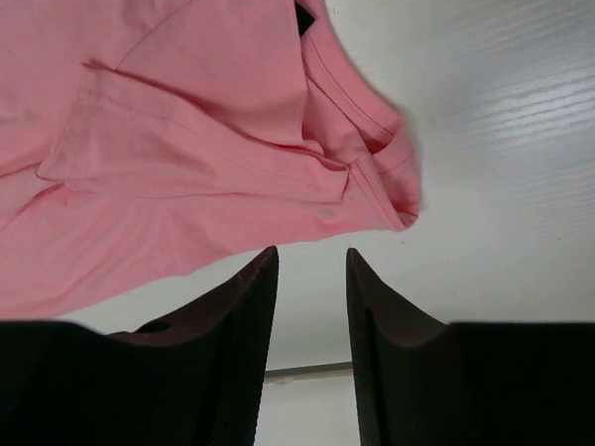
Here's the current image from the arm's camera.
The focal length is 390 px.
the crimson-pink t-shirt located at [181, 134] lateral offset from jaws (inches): 3.4 left
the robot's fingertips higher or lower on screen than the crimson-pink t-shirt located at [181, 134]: lower
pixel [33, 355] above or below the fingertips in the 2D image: below
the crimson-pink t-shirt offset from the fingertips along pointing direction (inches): 4.3
